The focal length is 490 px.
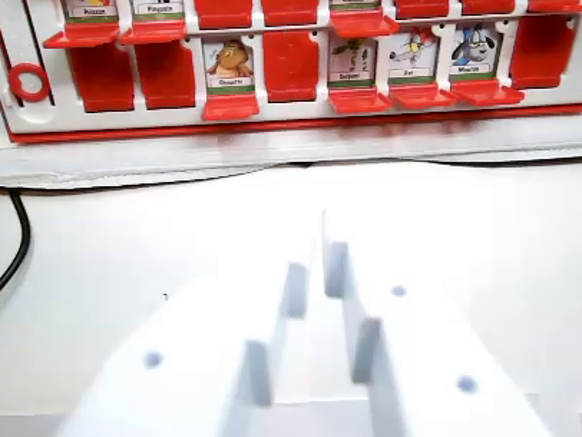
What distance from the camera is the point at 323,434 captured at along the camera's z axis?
10.00 inches

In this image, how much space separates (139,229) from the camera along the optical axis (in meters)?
0.273

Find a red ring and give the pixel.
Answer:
(29, 82)

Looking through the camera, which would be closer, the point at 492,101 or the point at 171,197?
the point at 492,101

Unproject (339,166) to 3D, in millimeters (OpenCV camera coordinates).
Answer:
(28, -30, 287)

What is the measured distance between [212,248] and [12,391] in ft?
0.390

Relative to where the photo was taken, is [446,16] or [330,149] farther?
[330,149]

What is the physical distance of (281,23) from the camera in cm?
23.6

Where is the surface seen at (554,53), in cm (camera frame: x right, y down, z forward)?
(13.7, -8.6, 25.9)

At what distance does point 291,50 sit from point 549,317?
193mm

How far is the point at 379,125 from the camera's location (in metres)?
0.276

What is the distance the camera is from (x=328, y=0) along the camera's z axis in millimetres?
235

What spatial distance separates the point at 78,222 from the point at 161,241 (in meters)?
0.048

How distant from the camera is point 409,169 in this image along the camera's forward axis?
0.948 feet

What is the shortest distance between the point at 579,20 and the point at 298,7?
0.467ft

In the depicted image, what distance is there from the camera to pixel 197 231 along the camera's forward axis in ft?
0.902

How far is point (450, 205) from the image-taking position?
0.286 m
